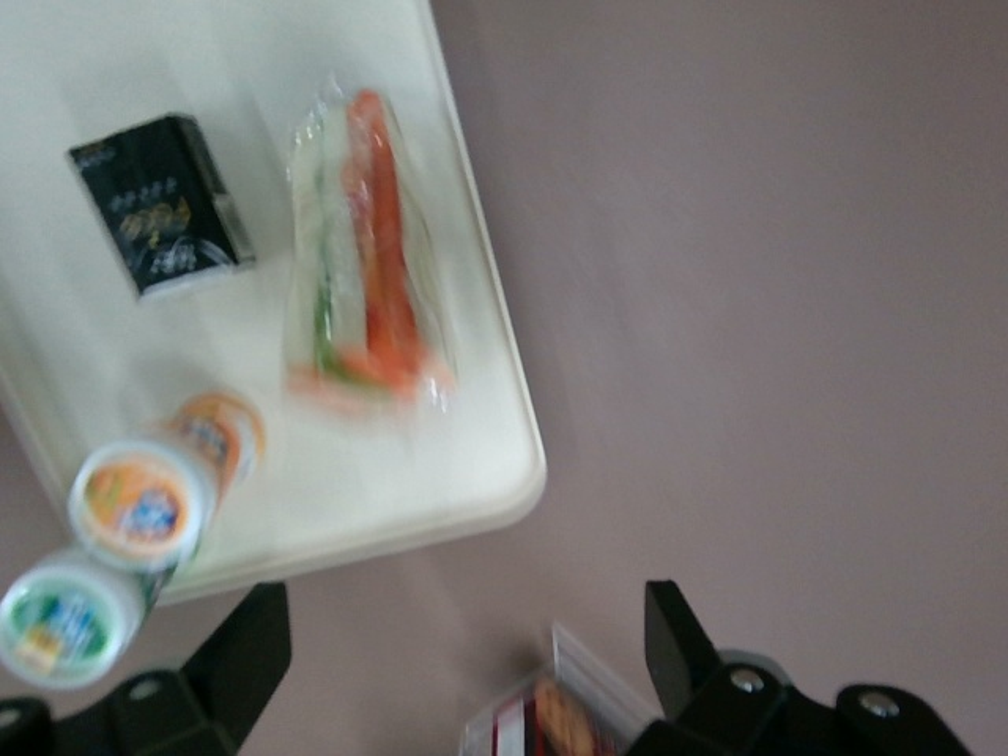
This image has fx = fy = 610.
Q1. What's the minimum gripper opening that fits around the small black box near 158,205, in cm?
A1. 5.5 cm, roughly.

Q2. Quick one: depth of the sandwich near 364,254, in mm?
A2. Maybe 258 mm.

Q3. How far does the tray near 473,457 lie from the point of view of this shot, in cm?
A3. 34.2 cm from the camera.

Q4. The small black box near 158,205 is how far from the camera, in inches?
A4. 10.8 in, roughly.

